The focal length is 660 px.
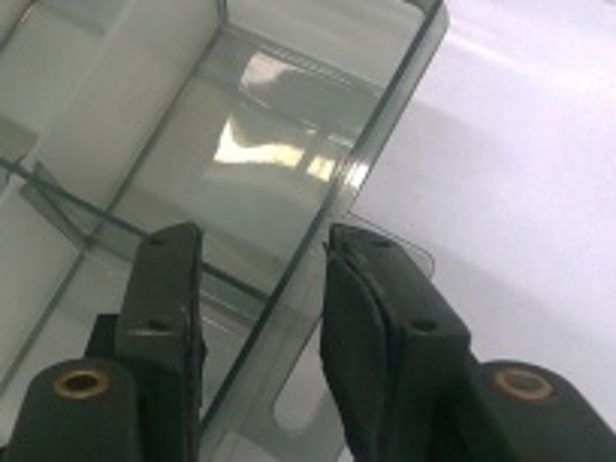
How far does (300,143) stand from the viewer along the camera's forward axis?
154 millimetres

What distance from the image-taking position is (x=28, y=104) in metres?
0.15

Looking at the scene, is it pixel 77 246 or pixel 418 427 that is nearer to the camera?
pixel 418 427

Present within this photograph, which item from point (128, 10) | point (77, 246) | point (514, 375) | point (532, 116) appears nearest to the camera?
point (514, 375)

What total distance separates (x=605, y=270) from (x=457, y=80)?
0.05 metres

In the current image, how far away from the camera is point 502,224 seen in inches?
5.93

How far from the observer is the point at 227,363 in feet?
0.45

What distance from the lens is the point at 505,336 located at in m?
0.14

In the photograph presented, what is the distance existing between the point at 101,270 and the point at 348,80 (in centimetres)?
7.2

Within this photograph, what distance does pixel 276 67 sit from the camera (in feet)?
0.52

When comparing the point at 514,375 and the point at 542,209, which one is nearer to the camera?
the point at 514,375

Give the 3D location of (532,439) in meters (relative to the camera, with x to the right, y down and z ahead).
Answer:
(0.021, 0.020, 0.064)

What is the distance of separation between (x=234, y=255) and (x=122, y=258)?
0.082 ft

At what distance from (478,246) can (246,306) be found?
2.05 inches

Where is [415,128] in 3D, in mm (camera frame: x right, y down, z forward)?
(24, -23, 157)

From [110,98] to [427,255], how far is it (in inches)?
2.92

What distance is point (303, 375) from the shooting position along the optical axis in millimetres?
139

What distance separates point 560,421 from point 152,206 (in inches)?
4.03

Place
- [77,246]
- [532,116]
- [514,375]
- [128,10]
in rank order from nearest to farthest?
[514,375] → [128,10] → [77,246] → [532,116]

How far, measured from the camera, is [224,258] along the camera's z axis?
0.477 feet

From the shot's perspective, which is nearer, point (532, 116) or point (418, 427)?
point (418, 427)

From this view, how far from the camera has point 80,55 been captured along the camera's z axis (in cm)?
15.9

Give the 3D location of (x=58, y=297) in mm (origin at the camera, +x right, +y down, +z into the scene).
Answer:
(-55, 15, 139)
